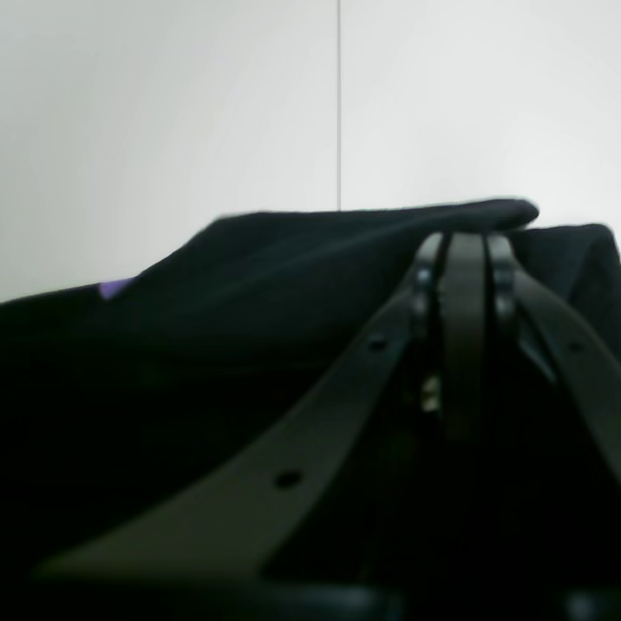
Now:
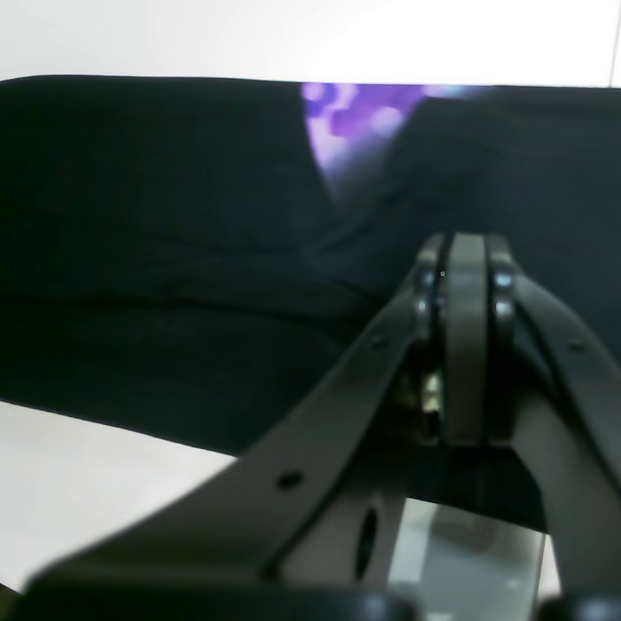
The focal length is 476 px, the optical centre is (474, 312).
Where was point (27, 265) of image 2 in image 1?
out of view
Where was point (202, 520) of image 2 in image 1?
on the gripper
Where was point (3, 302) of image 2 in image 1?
out of view
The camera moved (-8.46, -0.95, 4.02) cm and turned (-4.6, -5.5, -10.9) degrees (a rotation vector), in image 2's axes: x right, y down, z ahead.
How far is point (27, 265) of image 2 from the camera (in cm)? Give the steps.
Same point in image 1: out of view, so can't triangulate
Estimated depth ≈ 20.0 cm
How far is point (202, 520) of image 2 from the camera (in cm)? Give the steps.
Same point in image 1: it moves with the camera, so can't triangulate
Estimated depth ≈ 5.1 cm
